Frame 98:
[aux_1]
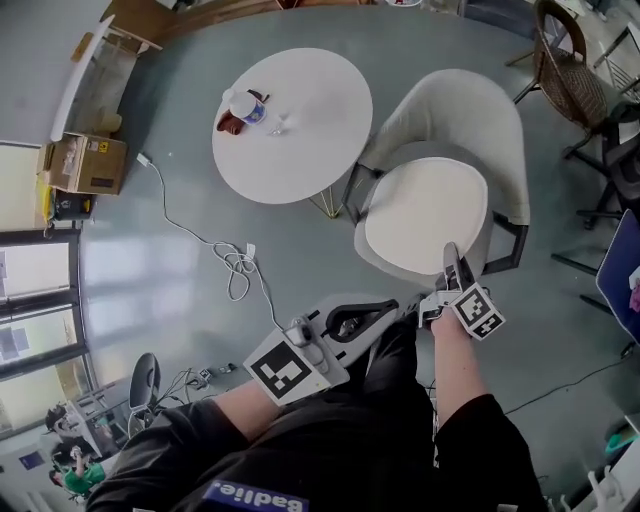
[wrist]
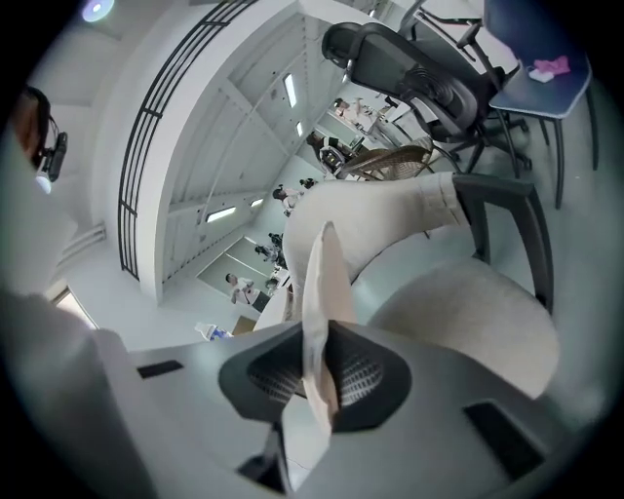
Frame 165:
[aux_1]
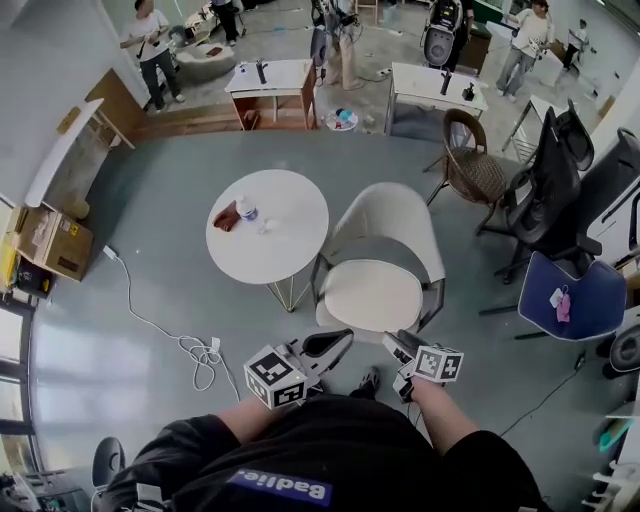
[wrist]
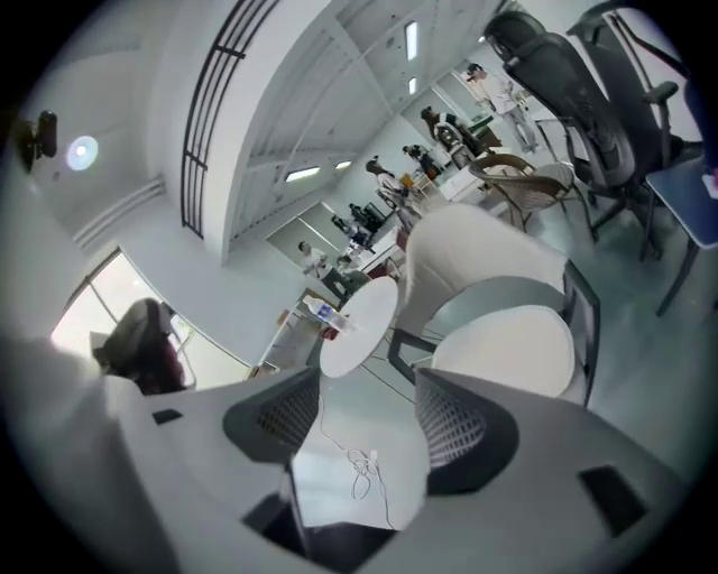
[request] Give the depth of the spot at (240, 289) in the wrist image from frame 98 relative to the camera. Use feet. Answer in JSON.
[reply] {"value_ft": 9.5}
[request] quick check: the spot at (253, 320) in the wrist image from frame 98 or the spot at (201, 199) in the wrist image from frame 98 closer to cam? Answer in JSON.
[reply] {"value": "spot at (201, 199) in the wrist image from frame 98"}
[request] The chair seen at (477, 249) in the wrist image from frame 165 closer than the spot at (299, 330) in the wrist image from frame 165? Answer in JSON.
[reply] {"value": true}
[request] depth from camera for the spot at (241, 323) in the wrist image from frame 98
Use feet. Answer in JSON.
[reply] {"value_ft": 9.1}
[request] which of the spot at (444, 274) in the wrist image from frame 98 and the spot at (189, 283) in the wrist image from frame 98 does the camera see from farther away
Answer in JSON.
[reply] {"value": "spot at (189, 283) in the wrist image from frame 98"}
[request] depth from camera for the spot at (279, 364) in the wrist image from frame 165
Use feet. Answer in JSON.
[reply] {"value_ft": 7.8}
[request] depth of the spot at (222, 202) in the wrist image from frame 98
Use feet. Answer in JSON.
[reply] {"value_ft": 10.5}
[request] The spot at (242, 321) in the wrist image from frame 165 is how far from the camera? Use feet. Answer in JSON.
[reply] {"value_ft": 8.1}
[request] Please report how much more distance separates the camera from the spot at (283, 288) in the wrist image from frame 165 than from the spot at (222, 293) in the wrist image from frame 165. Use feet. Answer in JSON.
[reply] {"value_ft": 2.7}
